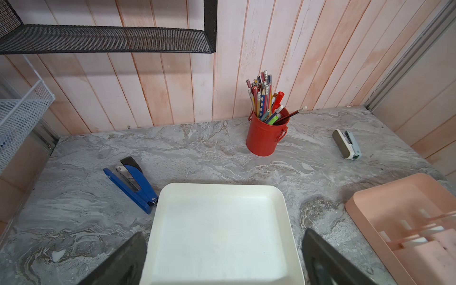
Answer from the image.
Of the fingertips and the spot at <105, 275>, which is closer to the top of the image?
The fingertips
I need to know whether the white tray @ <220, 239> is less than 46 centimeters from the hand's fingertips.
Yes
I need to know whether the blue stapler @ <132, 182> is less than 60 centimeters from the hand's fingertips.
Yes
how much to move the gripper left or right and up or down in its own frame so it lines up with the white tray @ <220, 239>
Left: 0.6 centimeters, down: 21.3 centimeters
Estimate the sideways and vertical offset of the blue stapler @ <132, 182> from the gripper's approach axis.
Left: 20.8 centimeters, down: 14.4 centimeters
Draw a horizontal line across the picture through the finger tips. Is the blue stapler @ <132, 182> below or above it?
Above
